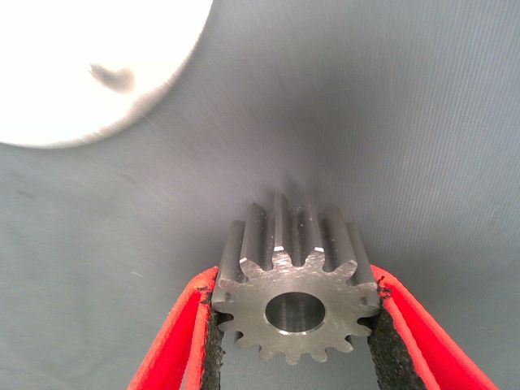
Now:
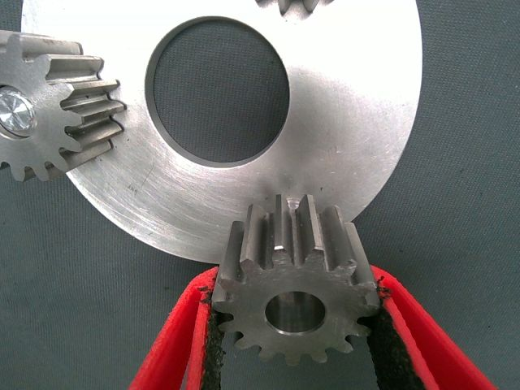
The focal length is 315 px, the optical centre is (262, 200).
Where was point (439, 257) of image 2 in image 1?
[339, 73]
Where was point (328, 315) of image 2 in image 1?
on the gripper
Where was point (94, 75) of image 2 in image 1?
out of view
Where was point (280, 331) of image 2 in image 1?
moved
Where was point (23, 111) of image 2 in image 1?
out of view
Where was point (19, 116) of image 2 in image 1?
out of view
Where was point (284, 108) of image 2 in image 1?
moved
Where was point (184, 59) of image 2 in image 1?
out of view
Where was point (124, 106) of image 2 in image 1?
out of view
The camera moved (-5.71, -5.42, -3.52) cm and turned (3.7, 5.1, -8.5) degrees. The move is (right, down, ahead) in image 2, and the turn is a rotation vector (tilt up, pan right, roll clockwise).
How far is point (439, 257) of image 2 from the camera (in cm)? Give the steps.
Same point in image 1: (339, 73)
Lens distortion: small
With the camera's turn undone = (339, 73) rotated by (-3.7, -5.1, 8.5) degrees = (324, 108)
Parallax in y = 108 − 257 = -149 px
Pixels from centre = 108 − 200 = -92 px
Depth = (focal length × move down − pixels from centre × move ahead) / parallax = (315 × (-5.42) − (-92) × (-3.52)) / (-149) = (-1707.3 − 323.84) / (-149) = -2031.14 / (-149) = 13.6 cm
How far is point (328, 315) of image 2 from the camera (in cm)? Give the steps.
Same point in image 1: it moves with the camera, so can't triangulate
Estimated depth ≈ 7.8 cm
